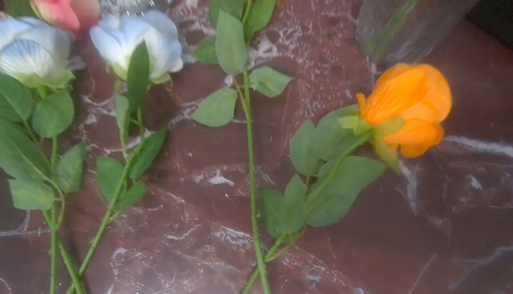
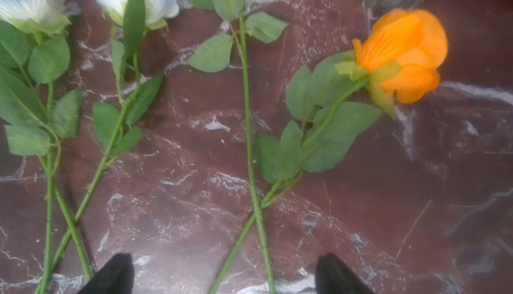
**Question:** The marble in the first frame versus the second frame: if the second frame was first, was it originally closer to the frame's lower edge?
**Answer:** no

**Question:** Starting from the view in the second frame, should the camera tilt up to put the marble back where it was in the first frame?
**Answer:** yes

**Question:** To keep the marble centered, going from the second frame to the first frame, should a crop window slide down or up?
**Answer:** down

